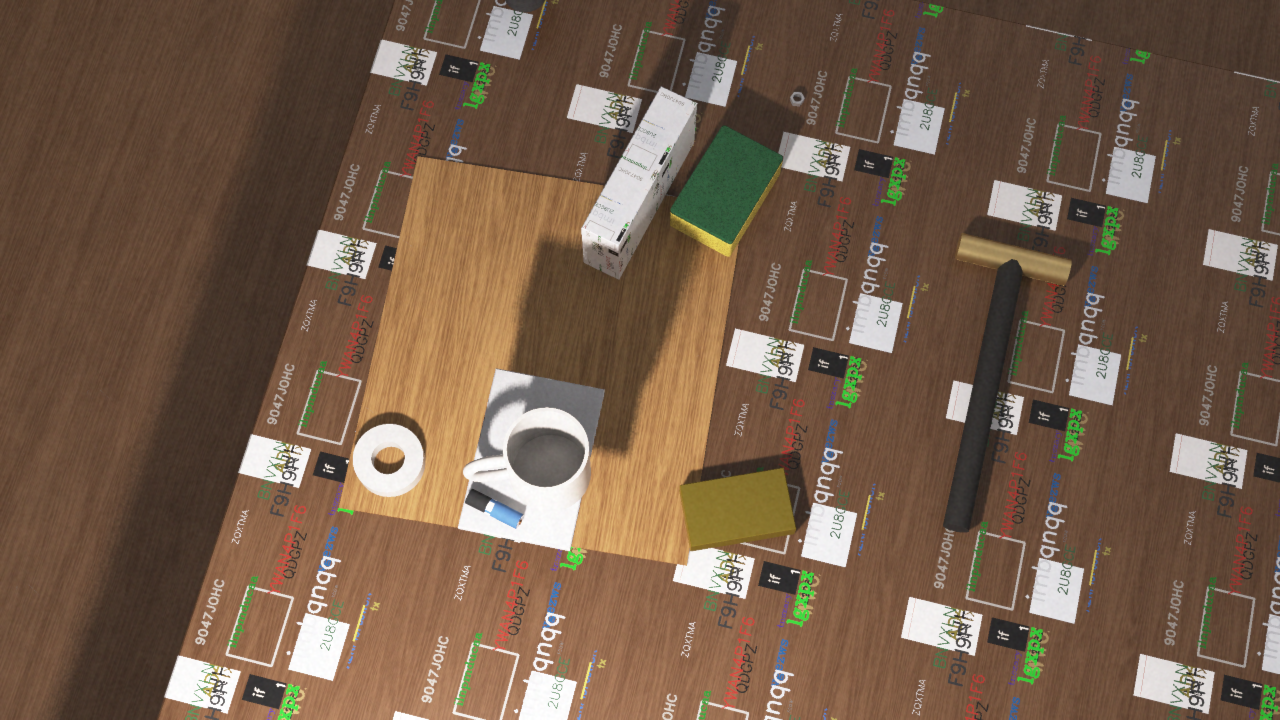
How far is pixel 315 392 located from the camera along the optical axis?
167.6cm

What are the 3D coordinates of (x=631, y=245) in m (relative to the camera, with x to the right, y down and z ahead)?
(-0.008, -0.112, 1.686)

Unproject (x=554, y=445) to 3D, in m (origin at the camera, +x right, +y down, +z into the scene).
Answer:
(-0.074, 0.074, 1.498)

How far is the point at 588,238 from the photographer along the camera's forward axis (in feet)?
5.389

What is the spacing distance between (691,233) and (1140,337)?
45.4 centimetres

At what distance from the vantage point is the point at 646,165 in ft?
5.399

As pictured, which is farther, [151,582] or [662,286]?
[151,582]

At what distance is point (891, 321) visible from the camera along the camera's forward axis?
1.701m

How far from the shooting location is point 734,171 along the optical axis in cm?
170.1

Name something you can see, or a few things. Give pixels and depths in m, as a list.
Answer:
- mug (540, 460): 1.494 m

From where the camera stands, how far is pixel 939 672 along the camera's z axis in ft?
5.241

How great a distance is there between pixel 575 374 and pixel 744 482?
0.652ft

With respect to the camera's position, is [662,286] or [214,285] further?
[214,285]

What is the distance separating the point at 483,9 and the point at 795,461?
57.8 cm

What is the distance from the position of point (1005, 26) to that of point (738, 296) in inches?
16.25

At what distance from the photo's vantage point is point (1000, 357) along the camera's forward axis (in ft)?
5.463

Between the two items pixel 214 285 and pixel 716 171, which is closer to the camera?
pixel 716 171

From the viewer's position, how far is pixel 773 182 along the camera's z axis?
172.9 centimetres
